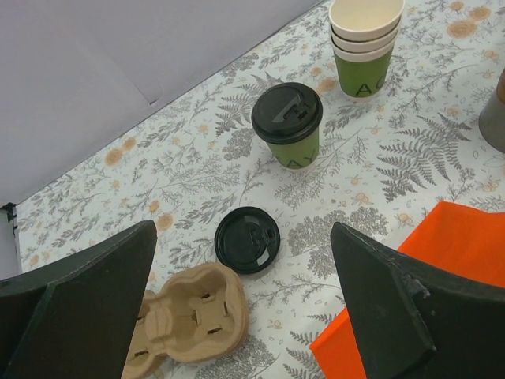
Q1. 200 mm of clearance, enough for the black lid at [248, 236]? True or false?
A1. true

Q2. Find the distance between the black lid at [248, 236] and the camera. No need to be exact. Tell me briefly.
A2. Looks like 437 mm.

